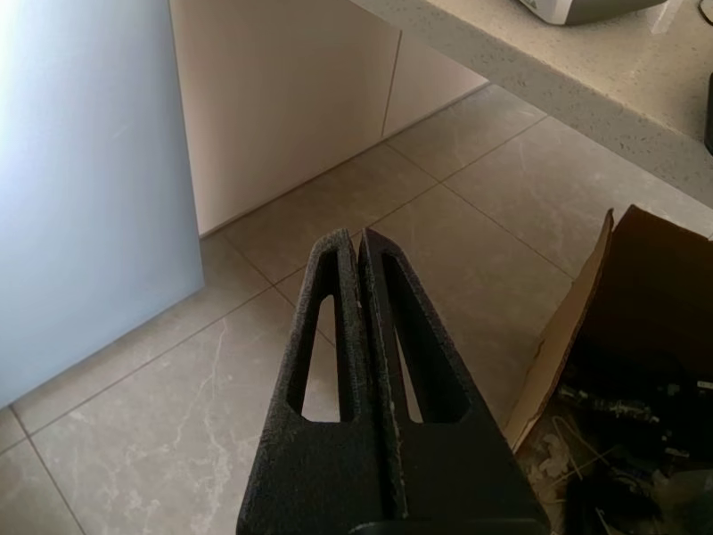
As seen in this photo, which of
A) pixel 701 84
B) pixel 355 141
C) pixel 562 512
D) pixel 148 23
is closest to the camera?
pixel 701 84

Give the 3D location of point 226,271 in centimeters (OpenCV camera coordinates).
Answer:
(-32.1, 0.9, 139.3)

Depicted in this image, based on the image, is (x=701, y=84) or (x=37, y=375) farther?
(x=37, y=375)

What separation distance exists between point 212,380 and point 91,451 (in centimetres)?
27.2

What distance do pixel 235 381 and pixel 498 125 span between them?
1.206 meters

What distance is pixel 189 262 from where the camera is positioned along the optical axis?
1.226m

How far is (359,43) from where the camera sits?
1319 millimetres

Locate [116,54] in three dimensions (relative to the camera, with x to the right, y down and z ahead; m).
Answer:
(-0.350, -0.309, 0.807)

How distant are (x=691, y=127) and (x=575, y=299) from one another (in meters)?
0.604

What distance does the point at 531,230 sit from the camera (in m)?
1.620

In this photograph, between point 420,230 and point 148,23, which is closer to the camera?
point 148,23

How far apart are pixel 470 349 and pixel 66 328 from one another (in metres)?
0.865

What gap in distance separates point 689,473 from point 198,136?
1.113 meters

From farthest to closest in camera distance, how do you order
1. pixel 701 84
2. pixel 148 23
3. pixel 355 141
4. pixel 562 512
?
pixel 355 141
pixel 562 512
pixel 148 23
pixel 701 84

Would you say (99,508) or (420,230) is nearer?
(99,508)

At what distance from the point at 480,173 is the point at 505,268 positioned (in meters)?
0.359

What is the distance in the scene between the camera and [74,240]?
95.6 centimetres

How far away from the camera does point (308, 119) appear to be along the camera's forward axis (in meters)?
1.355

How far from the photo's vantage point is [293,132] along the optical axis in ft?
4.408

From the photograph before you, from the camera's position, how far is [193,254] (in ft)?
3.999

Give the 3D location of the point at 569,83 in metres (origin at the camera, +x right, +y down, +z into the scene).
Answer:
(0.179, -0.157, 0.507)

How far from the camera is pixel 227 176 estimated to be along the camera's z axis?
1.269 m

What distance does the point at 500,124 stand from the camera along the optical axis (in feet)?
6.224
